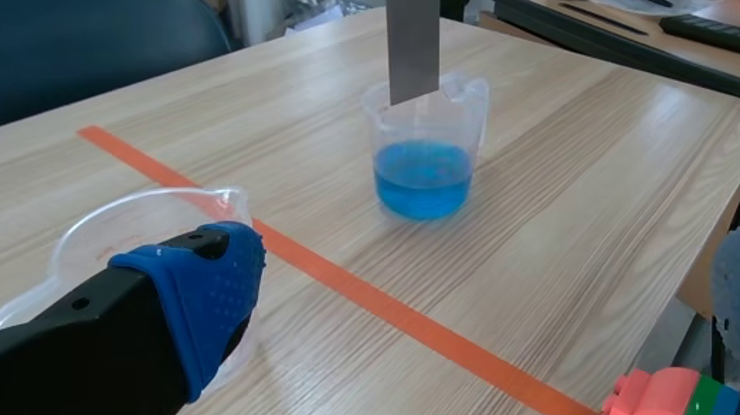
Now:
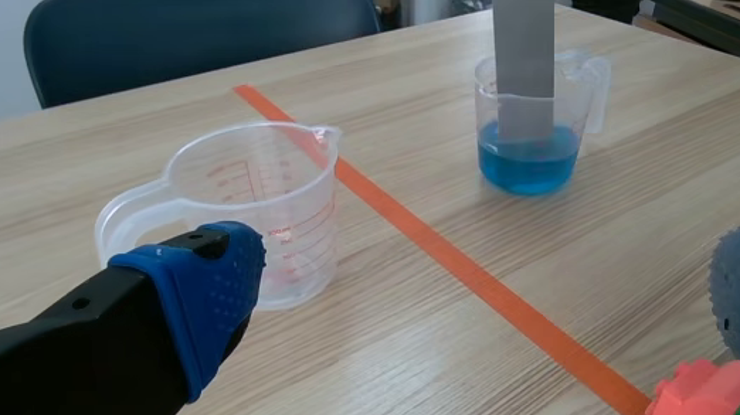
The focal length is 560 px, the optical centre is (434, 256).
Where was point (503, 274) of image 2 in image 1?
[428, 307]
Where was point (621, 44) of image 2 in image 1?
[477, 48]
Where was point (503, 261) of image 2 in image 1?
[425, 294]
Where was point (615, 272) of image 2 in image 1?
[530, 288]
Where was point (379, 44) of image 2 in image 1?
[234, 66]
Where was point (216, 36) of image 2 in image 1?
[39, 69]
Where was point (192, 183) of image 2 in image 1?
[80, 271]
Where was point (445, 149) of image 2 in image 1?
[336, 179]
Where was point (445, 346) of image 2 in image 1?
[392, 396]
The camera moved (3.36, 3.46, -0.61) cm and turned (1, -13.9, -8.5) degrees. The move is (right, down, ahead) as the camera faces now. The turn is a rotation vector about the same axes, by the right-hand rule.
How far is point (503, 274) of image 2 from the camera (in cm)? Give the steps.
Same point in image 1: (428, 307)
Lens distortion: small
Corrected for the turn = (428, 307) rotated by (-1, 13.9, 8.5) degrees = (557, 327)
Parallax in x = 557 - 503 = 54 px
Pixels from centre = 557 - 434 = 123 px
Depth = (focal length * move right - pixels from centre * move ahead) / parallax = (560 * 3.36 - 123 * (-0.61)) / 54 = (1881.6 - (-75.03)) / 54 = 1956.63 / 54 = 36.2 cm
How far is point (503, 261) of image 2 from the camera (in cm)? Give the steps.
Same point in image 1: (425, 294)
Lens distortion: small
Corrected for the turn = (425, 294) rotated by (-1, 13.9, 8.5) degrees = (556, 313)
Parallax in x = 556 - 503 = 53 px
Pixels from centre = 556 - 434 = 122 px
Depth = (focal length * move right - pixels from centre * move ahead) / parallax = (560 * 3.36 - 122 * (-0.61)) / 53 = (1881.6 - (-74.42)) / 53 = 1956.02 / 53 = 36.9 cm
